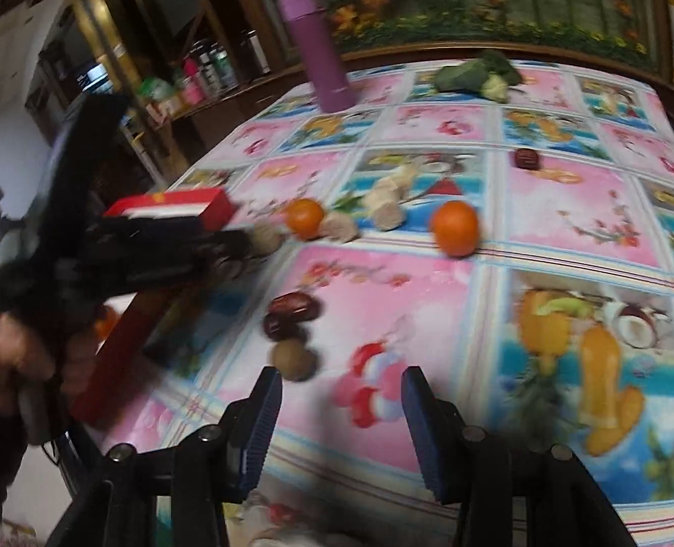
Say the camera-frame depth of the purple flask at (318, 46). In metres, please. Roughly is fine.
around 0.37 metres
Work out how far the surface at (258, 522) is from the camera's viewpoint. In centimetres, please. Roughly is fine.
around 11 centimetres
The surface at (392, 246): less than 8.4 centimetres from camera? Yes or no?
no
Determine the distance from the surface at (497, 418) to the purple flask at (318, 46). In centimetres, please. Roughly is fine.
around 49 centimetres
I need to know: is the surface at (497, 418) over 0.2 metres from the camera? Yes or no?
no
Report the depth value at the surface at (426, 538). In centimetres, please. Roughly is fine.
around 8 centimetres
